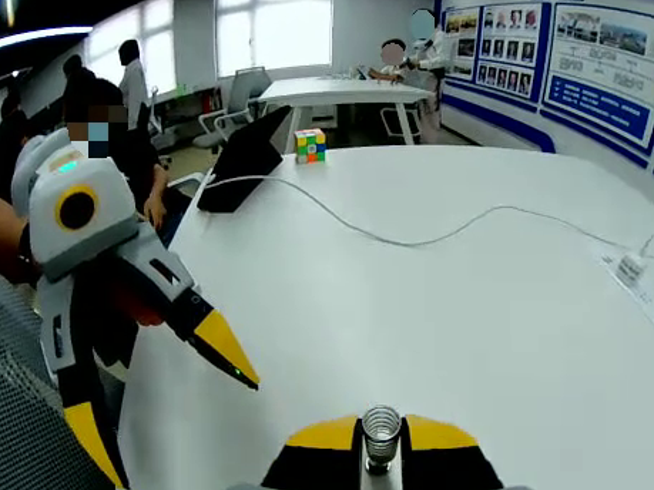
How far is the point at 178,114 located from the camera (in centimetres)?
380.5

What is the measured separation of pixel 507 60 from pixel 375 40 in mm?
2048

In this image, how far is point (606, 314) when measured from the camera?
0.695 feet

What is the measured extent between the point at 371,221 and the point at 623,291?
0.35m

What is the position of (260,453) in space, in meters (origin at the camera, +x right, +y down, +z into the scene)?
(-0.051, 0.133, 0.160)

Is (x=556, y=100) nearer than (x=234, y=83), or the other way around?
(x=556, y=100)

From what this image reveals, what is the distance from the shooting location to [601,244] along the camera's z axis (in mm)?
314

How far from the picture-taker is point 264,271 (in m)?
0.31

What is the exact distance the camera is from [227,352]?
0.15 metres

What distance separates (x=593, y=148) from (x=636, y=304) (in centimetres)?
220.0

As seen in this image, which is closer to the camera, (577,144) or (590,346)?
(590,346)

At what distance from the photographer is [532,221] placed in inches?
14.52

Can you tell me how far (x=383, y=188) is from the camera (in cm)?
46.2

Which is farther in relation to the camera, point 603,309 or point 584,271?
point 584,271

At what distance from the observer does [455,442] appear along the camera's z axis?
2.70 inches

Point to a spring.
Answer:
[379,432]

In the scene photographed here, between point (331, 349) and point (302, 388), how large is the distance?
40 millimetres

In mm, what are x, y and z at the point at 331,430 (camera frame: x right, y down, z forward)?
(-1, 59, 83)
